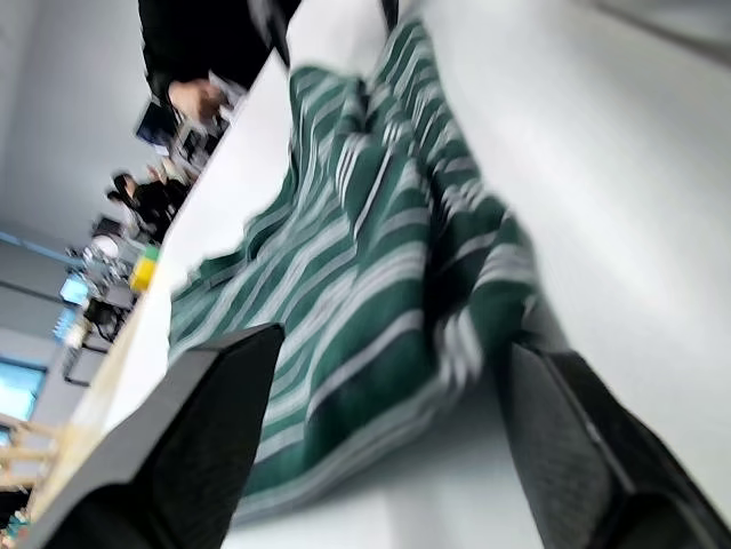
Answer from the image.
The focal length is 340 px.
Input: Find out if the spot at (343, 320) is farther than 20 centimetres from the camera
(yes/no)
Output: No.
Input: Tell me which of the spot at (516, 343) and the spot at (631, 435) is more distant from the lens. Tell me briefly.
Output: The spot at (516, 343).
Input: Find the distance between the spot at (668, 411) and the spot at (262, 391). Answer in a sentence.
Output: It's about 9.7 centimetres.
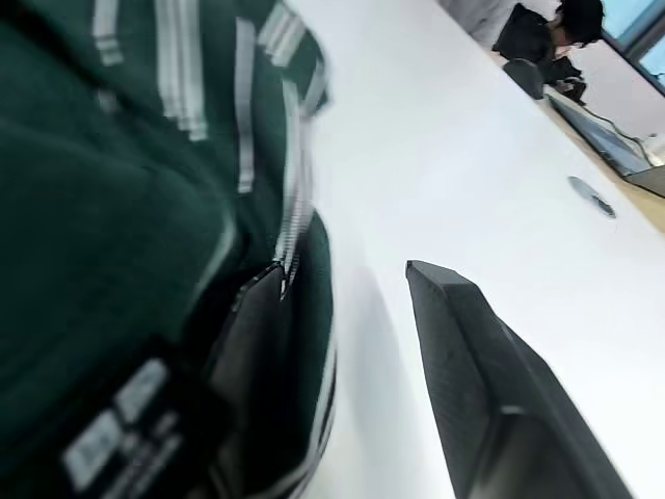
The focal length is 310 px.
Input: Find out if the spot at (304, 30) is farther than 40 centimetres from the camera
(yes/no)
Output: No.
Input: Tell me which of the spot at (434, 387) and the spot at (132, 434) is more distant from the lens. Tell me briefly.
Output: The spot at (434, 387).
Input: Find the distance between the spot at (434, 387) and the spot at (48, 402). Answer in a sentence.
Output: It's about 9.2 centimetres.
